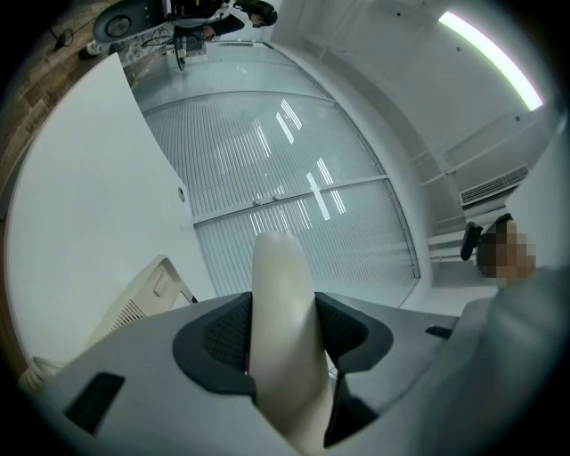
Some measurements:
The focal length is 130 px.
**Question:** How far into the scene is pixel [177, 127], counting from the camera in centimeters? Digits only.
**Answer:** 63.9

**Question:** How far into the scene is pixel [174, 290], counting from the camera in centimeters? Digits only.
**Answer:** 15.0

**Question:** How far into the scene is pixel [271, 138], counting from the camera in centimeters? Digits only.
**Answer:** 81.8

